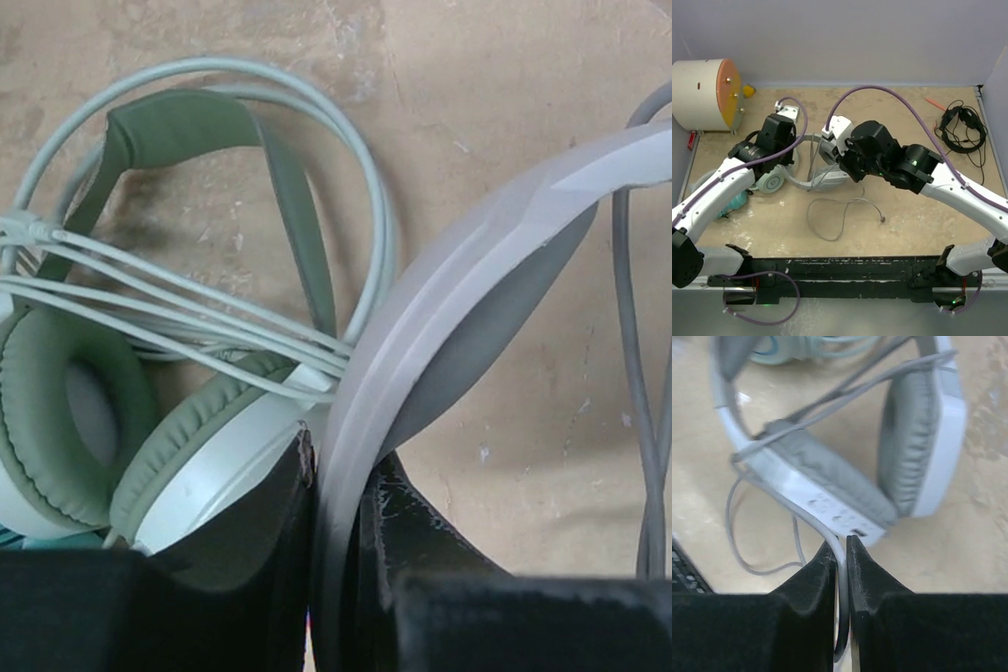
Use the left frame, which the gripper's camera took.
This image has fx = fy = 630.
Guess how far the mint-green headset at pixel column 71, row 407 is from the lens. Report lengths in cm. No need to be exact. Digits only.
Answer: 26
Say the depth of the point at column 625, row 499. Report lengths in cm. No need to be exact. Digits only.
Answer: 30
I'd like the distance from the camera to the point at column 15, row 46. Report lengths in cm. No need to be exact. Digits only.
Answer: 34
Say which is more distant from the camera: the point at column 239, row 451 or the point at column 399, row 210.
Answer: point at column 399, row 210
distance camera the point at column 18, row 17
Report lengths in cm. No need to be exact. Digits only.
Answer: 34
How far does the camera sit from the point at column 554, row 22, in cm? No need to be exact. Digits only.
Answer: 29
